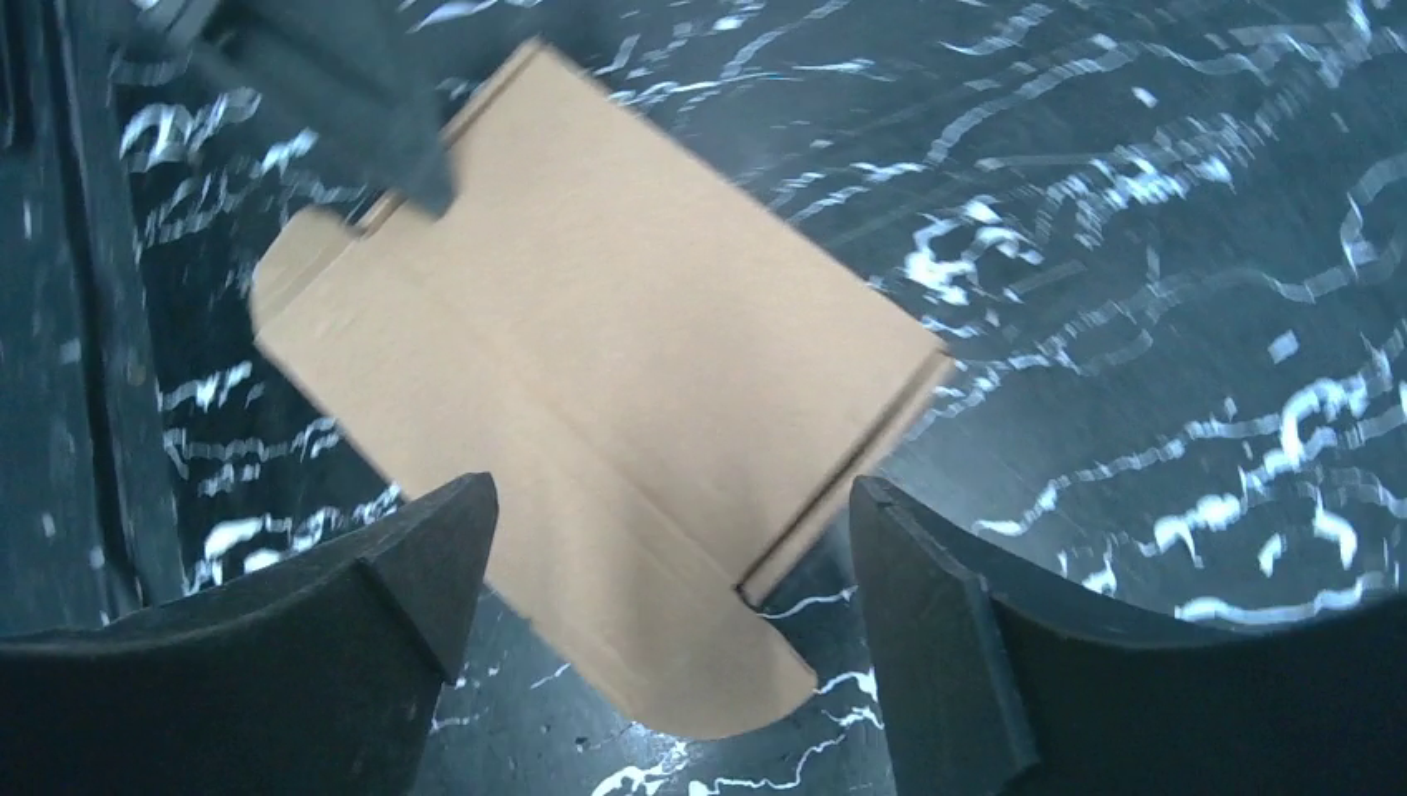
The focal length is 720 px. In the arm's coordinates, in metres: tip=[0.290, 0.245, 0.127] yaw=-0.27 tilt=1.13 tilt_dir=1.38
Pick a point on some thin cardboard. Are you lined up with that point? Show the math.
Thin cardboard: at (598, 340)
Spot straight below the gripper: (707, 517)
Gap right in the picture ≈ -0.034 m
Gap up in the picture ≈ 0.054 m
Picture right, in the arm's axes = (cos(yaw), sin(yaw)) = (cos(-0.27), sin(-0.27)) = (0.964, -0.267)
Picture up, in the arm's axes = (-sin(yaw), cos(yaw)) = (0.267, 0.964)
Move = gap right * picture right + gap up * picture up = -0.034 * (0.964, -0.267) + 0.054 * (0.267, 0.964) = (-0.018, 0.061) m
Goal = tip + move = (0.290, 0.245) + (-0.018, 0.061) = (0.272, 0.306) m
Length of the move = sqrt((-0.018)^2 + 0.061^2) = 0.064 m
Lined up (within 0.02 m)? 0.064 >= 0.02, so no
